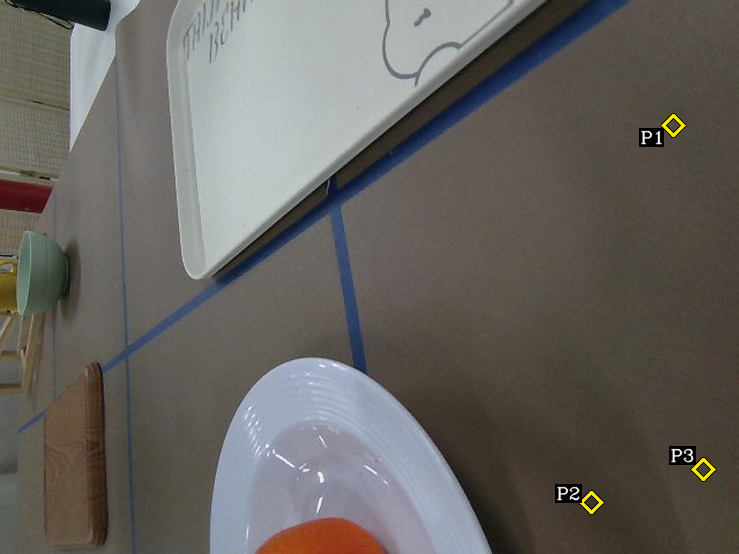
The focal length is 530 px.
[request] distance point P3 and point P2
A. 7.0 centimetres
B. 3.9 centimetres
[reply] B. 3.9 centimetres
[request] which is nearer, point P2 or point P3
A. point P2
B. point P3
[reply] B. point P3
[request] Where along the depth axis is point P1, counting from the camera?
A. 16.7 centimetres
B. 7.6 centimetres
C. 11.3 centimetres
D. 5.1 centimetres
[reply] A. 16.7 centimetres
